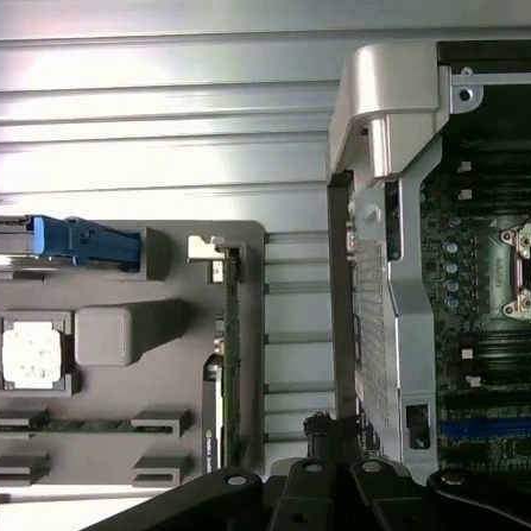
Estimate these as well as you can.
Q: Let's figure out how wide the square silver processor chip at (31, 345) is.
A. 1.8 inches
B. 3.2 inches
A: A
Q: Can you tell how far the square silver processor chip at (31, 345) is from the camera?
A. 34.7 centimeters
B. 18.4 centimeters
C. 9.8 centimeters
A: A
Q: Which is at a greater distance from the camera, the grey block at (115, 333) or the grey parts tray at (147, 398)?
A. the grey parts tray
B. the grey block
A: A
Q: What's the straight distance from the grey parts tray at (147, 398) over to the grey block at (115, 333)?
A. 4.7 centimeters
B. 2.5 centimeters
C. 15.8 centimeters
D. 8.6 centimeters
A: C
